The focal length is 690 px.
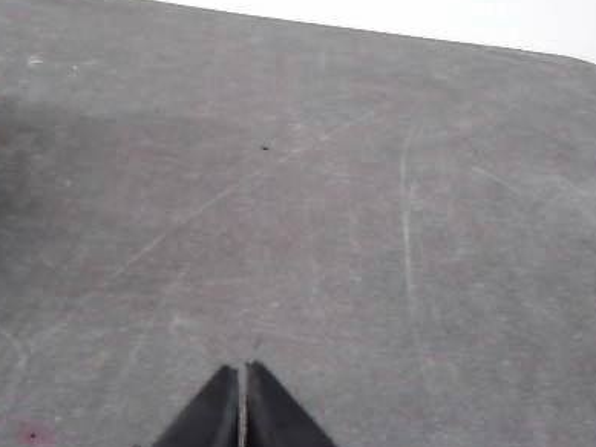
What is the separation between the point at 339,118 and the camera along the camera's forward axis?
1.713ft

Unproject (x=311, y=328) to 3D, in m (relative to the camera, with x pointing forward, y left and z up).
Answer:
(0.319, -0.006, -0.048)

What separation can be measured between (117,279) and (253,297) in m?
0.07

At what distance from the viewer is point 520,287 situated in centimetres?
37.9

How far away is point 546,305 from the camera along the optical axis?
370 mm

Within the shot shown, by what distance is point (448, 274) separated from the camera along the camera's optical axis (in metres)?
0.38

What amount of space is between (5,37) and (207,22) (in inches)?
7.70

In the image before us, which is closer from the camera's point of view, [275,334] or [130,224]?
[275,334]

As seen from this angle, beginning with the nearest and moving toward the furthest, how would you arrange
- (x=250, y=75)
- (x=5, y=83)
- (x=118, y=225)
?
1. (x=118, y=225)
2. (x=5, y=83)
3. (x=250, y=75)

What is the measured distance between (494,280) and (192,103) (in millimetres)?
247

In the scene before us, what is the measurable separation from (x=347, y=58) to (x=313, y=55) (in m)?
0.03

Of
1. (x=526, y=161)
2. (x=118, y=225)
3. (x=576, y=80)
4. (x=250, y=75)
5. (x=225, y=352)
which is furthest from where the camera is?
(x=576, y=80)

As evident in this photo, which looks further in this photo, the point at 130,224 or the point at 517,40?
the point at 517,40

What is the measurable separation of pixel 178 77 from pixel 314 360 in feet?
1.00

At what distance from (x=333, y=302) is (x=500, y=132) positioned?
280 mm

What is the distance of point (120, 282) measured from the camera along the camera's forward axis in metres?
0.32

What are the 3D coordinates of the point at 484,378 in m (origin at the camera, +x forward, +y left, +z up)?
(0.314, -0.082, -0.068)

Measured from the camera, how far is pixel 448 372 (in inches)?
12.29

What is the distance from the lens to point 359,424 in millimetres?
277

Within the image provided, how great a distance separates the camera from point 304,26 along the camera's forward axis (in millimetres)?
696

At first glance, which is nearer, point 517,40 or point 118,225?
point 118,225

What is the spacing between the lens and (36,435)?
241 millimetres

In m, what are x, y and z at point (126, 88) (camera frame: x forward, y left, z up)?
(0.498, 0.125, 0.099)
